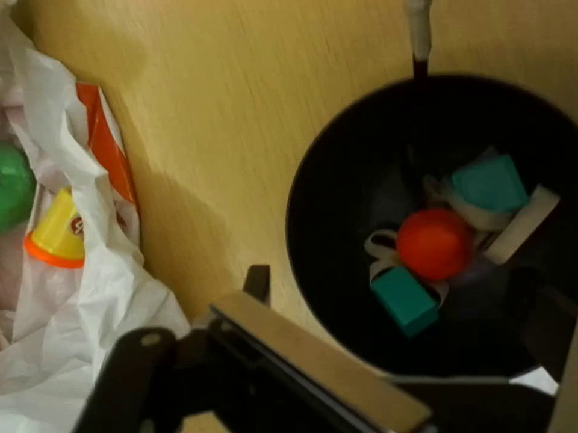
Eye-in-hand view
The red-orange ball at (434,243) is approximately 46 millimeters in width.
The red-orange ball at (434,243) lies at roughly 268 millimeters from the camera.
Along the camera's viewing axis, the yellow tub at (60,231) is 348 millimeters out.
